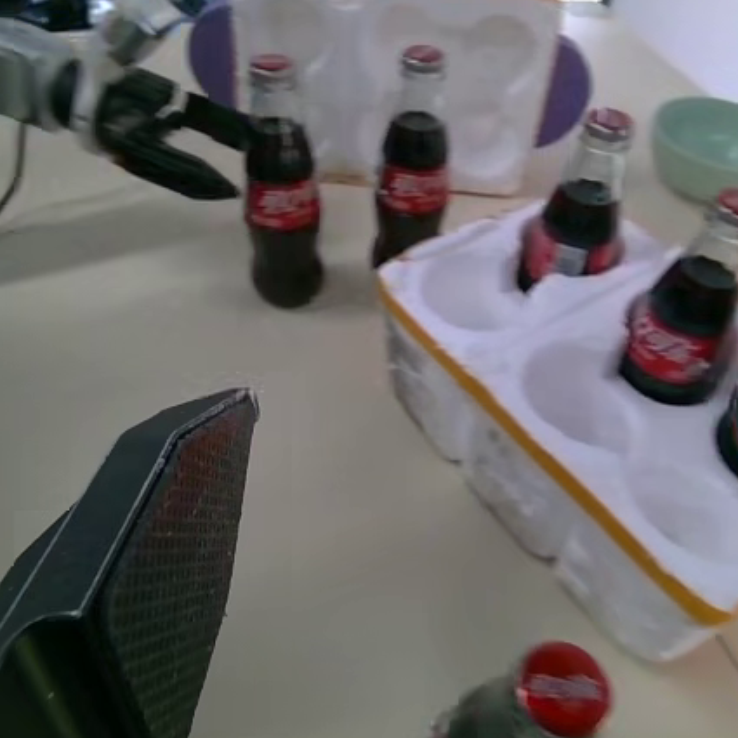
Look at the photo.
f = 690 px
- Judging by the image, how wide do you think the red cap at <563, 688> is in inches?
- It measures about 1.0 inches.
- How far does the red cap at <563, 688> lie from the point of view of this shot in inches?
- Maybe 7.1 inches.
